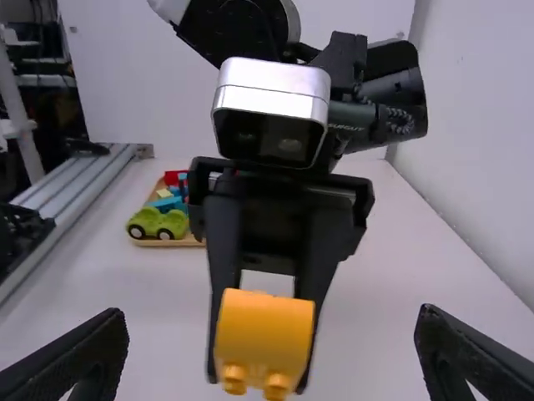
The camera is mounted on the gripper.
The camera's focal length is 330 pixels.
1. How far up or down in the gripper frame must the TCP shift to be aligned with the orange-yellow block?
1.5 centimetres down
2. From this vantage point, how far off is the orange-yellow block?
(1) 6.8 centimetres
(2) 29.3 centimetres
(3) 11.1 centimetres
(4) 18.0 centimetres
3
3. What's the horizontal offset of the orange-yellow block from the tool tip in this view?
0.2 centimetres left
